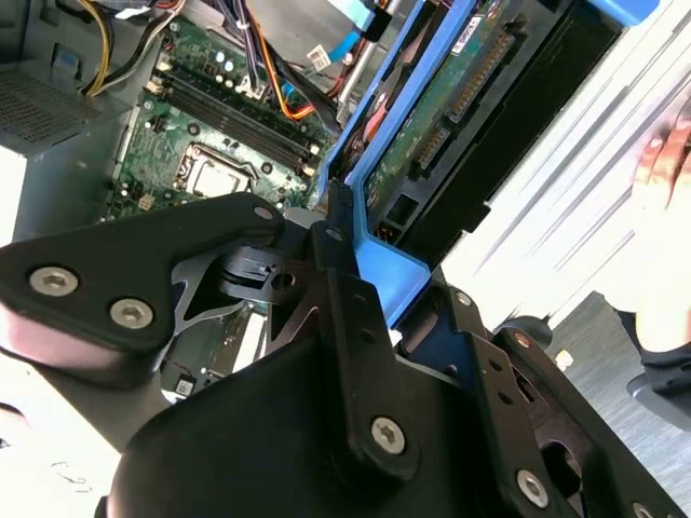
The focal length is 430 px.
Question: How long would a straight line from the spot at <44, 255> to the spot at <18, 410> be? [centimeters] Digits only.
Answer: 2.4

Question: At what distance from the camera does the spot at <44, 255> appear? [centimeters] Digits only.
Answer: 6.8

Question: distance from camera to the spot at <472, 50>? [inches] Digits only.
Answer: 4.5

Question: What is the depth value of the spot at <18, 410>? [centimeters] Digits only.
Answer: 6.5

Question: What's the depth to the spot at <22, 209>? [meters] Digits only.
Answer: 0.289

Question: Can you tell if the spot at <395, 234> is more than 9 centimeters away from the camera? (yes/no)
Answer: Yes.

